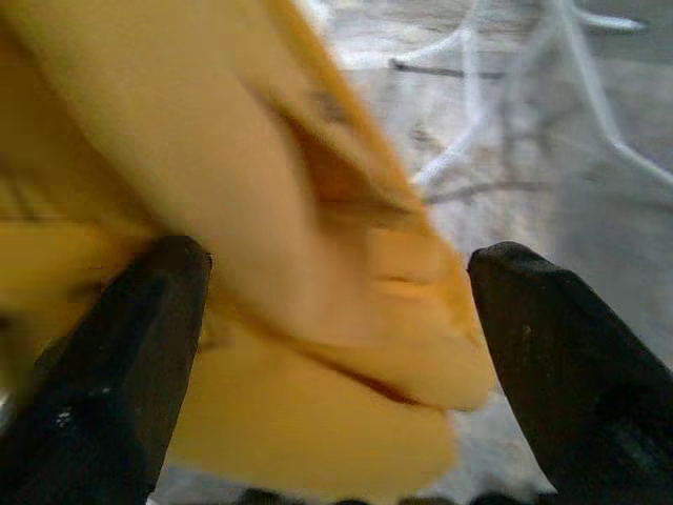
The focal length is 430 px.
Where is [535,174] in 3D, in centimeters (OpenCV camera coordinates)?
(41.2, -15.5, 87.2)

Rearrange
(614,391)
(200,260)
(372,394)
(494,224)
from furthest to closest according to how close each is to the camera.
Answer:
(494,224)
(372,394)
(200,260)
(614,391)

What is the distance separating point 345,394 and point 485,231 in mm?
771

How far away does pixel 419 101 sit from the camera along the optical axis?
1.023 metres

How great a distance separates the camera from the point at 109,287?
0.072 m

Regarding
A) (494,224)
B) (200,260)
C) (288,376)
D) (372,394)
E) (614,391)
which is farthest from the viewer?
(494,224)

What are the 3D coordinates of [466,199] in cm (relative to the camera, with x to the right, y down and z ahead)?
(27.0, -10.3, 87.7)

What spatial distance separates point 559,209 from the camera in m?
0.837

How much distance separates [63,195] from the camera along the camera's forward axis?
86 mm

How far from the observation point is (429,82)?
1.043 meters

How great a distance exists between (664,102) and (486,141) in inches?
14.22

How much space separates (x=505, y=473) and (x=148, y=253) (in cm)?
70.5

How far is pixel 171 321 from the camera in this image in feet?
0.243

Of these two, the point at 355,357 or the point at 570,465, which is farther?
the point at 355,357

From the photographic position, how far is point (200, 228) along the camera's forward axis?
93 millimetres

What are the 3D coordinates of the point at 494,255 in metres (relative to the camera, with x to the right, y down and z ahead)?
(0.036, 0.001, 0.095)

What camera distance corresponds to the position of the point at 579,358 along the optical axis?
6.3 centimetres

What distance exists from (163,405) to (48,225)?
0.045m

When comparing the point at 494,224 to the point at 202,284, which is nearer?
the point at 202,284

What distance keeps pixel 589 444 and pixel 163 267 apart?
2.97 inches

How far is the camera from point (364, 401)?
13.9 cm

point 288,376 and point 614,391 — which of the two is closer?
point 614,391

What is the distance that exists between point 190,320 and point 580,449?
0.071 meters
